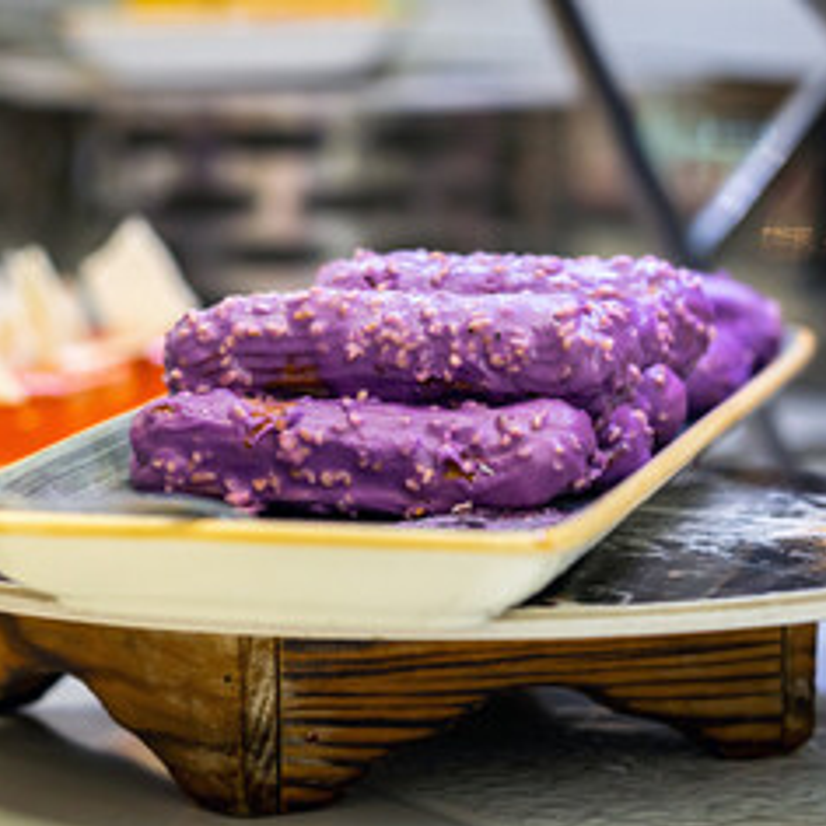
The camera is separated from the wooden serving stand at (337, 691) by 875 mm.
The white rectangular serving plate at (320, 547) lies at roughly 797 mm from the camera.
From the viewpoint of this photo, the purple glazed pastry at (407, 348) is 867 mm away.
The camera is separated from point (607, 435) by 880 mm.
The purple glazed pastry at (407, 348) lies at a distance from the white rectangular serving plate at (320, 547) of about 92 mm.
